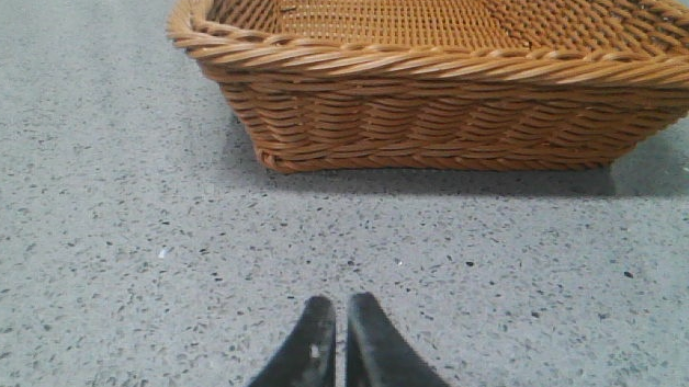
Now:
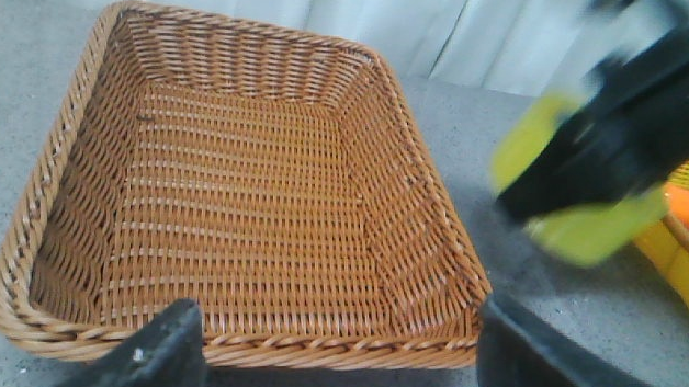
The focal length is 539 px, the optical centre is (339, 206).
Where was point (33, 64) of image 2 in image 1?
out of view
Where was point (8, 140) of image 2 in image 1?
[164, 33]
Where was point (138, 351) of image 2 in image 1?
on the gripper
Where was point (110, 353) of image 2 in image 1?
on the gripper
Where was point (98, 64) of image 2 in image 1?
out of view
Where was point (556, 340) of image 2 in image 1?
on the gripper
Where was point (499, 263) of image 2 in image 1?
out of view
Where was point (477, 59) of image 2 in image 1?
out of view
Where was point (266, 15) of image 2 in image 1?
out of view
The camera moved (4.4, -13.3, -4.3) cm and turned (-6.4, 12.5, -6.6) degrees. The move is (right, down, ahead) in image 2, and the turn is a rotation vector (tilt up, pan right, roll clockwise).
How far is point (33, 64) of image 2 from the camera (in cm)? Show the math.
Same point in image 1: out of view, so can't triangulate
Depth ≈ 44.3 cm
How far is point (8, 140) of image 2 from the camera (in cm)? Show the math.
Same point in image 1: (164, 33)
Lens distortion: small
Corrected for the turn = (164, 33) rotated by (6.4, -12.5, 6.6) degrees = (38, -88)
Disparity in y = -88 - 140 = -228 px
Pixels from centre = -88 - 206 = -294 px
Depth = (focal length * move down - pixels from centre * move ahead) / disparity = (539 * (-13.3) - (-294) * (-4.3)) / (-228) = (-7168.7 - 1264.2) / (-228) = -8432.9 / (-228) = 37.0 cm
